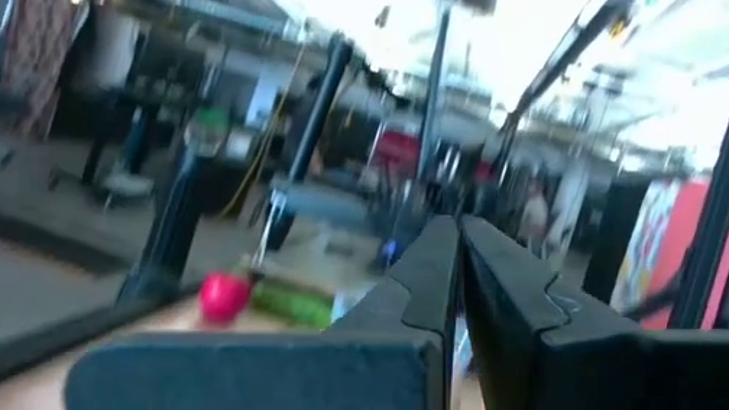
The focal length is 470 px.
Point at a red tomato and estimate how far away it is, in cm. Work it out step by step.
Location: (224, 289)
Edges: (200, 297), (249, 297)
Size in pixels = 249 - 200 = 49 px
Actual size: about 6.4 cm
Depth = focal length * actual size / size in pixels = 470 * 6.4 / 49 = 61.4 cm
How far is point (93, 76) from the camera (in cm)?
420.0
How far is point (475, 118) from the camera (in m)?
4.53
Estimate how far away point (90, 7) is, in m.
4.17
